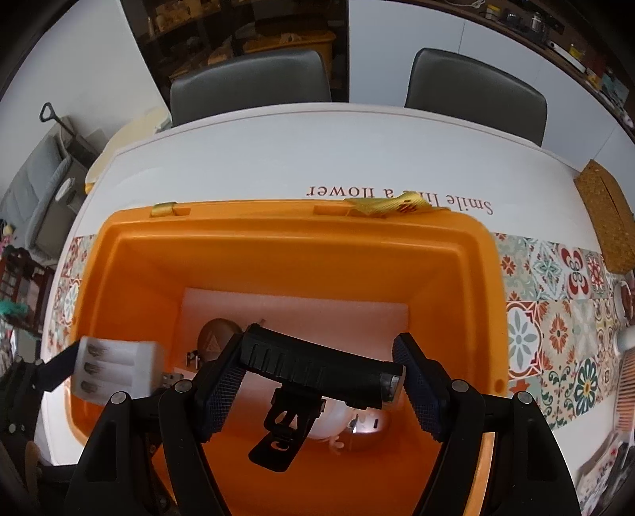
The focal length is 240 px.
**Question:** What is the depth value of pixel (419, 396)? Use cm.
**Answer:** 8.1 cm

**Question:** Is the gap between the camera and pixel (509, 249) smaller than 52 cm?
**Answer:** Yes

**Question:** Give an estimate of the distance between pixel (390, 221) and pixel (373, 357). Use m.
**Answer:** 0.149 m

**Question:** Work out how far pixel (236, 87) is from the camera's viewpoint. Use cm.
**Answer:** 39.0 cm

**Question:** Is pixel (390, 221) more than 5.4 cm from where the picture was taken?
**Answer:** Yes

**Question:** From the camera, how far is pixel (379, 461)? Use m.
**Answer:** 0.163 m

